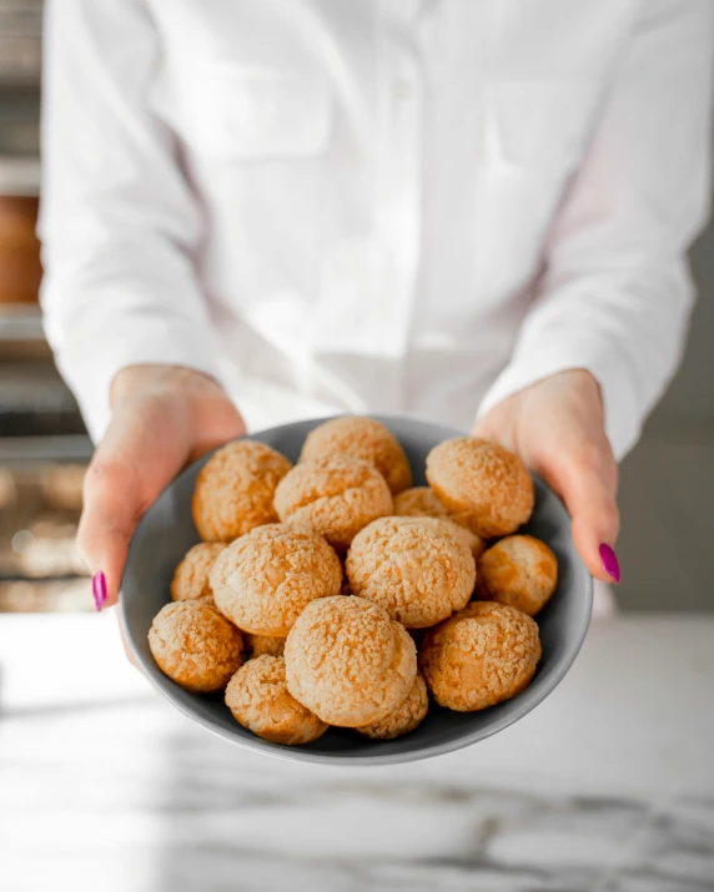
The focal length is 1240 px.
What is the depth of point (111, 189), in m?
0.813
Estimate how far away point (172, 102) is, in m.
0.810
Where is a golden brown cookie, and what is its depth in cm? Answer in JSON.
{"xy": [348, 661], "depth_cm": 53.6}
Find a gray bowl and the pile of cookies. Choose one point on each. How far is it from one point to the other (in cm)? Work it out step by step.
Gray bowl: pixel (341, 742), depth ≈ 56.0 cm
Pile of cookies: pixel (355, 585), depth ≈ 58.7 cm
Difference across the image ≈ 6.8 cm
Depth difference = 58.7 - 56.0 = 2.7 cm
Distance = √(difference across the image² + depth difference²) = √(6.8² + 2.7²) = 7.3 cm
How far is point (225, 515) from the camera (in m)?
0.626
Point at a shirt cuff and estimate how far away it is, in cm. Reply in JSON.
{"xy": [131, 352], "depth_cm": 76.1}
